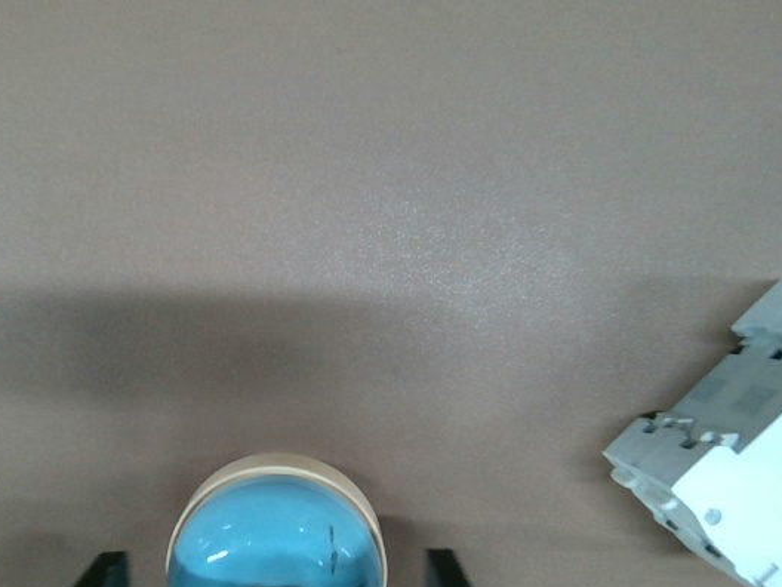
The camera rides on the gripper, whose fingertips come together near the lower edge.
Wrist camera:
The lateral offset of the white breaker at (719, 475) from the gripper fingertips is 10.6 cm to the right.
